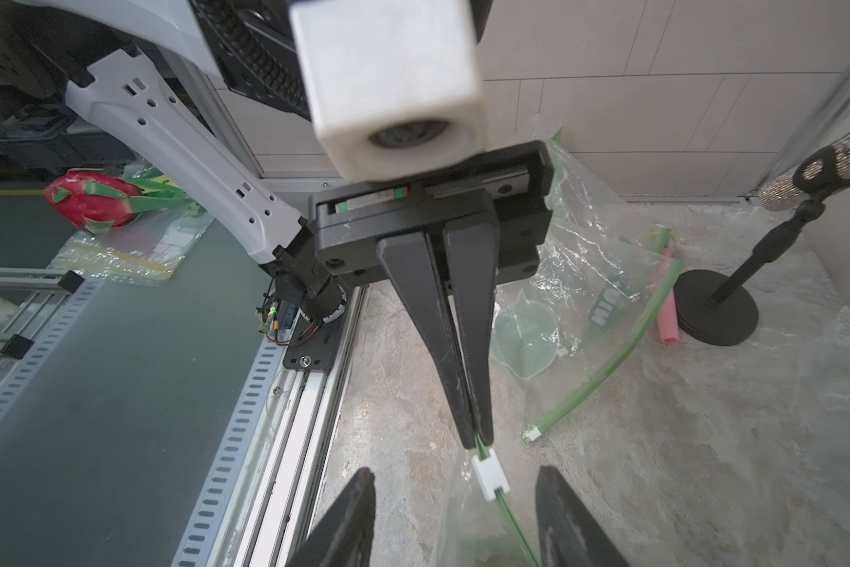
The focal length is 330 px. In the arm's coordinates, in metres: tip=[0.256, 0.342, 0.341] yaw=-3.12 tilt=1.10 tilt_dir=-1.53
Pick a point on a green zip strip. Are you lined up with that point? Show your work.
Green zip strip: pixel (551, 419)
Where the gripper would land if it went straight down: (461, 534)
Gap right in the image ≈ 0.106 m
Gap up in the image ≈ 0.105 m
Image right, in the arm's axes = (cos(yaw), sin(yaw)) = (cos(-3.12), sin(-3.12)) = (-1.000, -0.022)
Image up, in the arm's axes = (-sin(yaw), cos(yaw)) = (0.022, -1.000)
Move = gap right * image right + gap up * image up = 0.106 * (-1.000, -0.022) + 0.105 * (0.022, -1.000) = (-0.104, -0.107) m
New position = tip + move = (0.256, 0.342) + (-0.104, -0.107) = (0.152, 0.235) m
Length of the move = sqrt((-0.104)^2 + (-0.107)^2) = 0.149 m
Lined up (within 0.02 m)? 0.149 >= 0.02, so no
